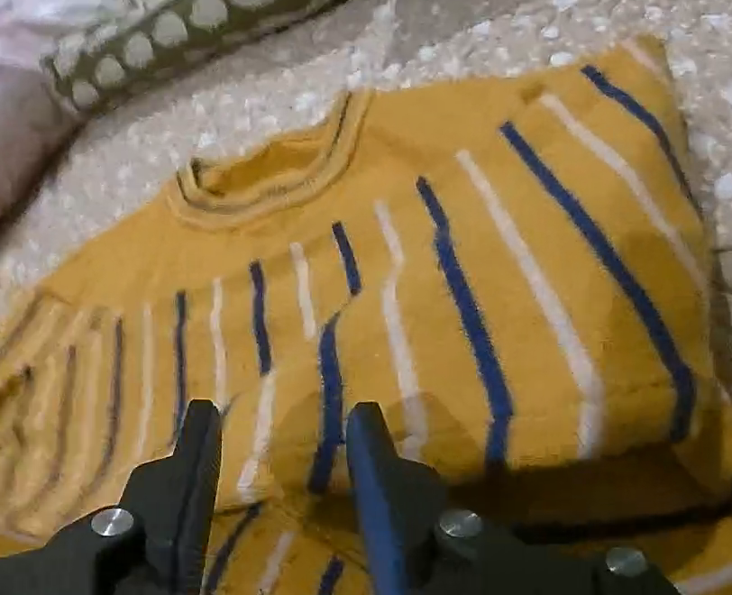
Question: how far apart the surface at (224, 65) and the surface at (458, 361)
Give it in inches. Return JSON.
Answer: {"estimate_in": 18.4}

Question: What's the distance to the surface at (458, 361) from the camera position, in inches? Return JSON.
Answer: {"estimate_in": 5.7}

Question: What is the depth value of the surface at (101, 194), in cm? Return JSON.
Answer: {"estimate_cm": 47.2}

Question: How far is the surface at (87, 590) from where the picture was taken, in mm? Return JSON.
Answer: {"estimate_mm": 60}

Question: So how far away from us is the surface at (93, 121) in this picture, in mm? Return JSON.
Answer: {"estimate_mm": 645}

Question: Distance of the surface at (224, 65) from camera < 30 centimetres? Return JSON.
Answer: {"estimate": false}

